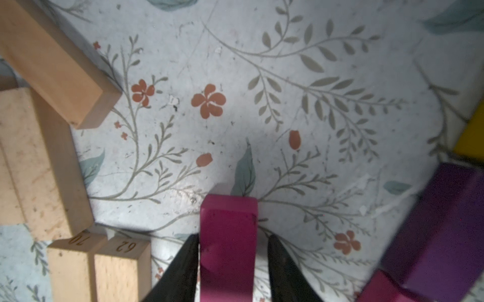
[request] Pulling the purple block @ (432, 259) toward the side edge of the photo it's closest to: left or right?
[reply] Right.
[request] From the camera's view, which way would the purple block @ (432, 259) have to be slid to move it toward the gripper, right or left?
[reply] Left.
